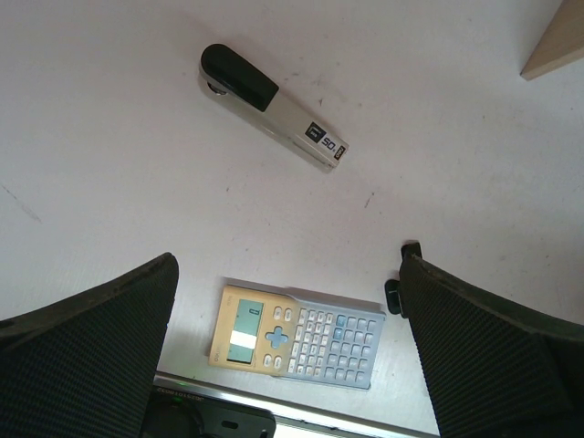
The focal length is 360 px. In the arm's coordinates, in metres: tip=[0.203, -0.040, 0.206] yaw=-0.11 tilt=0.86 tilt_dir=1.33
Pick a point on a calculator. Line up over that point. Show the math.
Calculator: at (319, 339)
Going straight down, the gripper lands at: (257, 232)
Offset right in the picture ≈ 0.059 m
Offset up in the picture ≈ -0.102 m
Picture right, in the arm's axes = (cos(yaw), sin(yaw)) = (cos(-0.11), sin(-0.11)) = (0.994, -0.110)
Picture up, in the arm's axes = (-sin(yaw), cos(yaw)) = (0.110, 0.994)
Move = offset right × picture right + offset up × picture up = 0.059 × (0.994, -0.110) + (-0.102) × (0.110, 0.994) = (0.047, -0.108) m
New position = tip + move = (0.203, -0.040) + (0.047, -0.108) = (0.250, -0.148) m
Distance to move = √(0.047² + (-0.108)²) = 0.118 m
Already lined up (within 0.02 m)? 0.118 ≥ 0.02, so no
